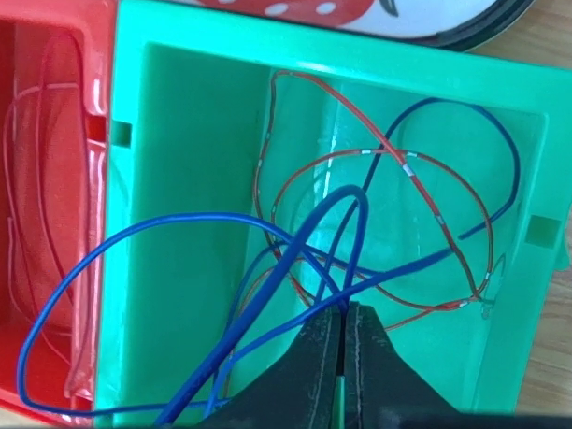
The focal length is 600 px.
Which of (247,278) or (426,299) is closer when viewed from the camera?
(426,299)

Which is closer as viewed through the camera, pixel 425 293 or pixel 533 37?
pixel 533 37

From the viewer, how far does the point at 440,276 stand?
8.59 inches

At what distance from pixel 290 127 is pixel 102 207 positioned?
83 mm

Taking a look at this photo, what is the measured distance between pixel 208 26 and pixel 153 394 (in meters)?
0.118

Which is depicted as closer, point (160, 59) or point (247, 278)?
point (160, 59)

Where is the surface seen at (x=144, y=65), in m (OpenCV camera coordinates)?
(-0.036, -0.038, 0.161)

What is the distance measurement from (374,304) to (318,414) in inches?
6.10

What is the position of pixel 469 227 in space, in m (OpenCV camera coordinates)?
(0.066, 0.005, 0.211)

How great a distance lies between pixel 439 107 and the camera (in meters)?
0.209

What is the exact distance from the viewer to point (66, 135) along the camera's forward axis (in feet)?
0.897

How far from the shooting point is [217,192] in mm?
207

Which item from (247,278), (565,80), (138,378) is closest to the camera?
(565,80)

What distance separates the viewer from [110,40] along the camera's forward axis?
16.6 centimetres

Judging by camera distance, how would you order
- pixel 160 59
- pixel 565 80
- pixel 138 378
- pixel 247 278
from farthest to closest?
pixel 247 278 > pixel 138 378 > pixel 160 59 > pixel 565 80

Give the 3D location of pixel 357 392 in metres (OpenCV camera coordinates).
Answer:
(0.011, 0.026, 0.086)

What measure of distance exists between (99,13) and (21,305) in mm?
184

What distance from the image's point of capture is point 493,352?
140 mm

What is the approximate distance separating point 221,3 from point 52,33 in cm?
8.1

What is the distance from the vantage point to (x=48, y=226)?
0.287 metres

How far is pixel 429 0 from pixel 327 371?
150 millimetres

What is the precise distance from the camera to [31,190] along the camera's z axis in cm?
28.6

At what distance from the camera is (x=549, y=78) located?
0.409 ft
